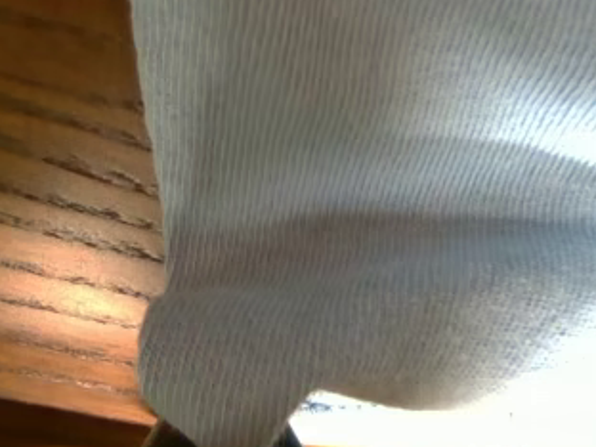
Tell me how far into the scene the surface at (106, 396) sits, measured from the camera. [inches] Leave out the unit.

4.1

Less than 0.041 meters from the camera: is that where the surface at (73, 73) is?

nope

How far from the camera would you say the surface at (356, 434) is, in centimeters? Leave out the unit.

11.3

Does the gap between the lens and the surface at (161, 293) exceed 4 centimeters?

yep

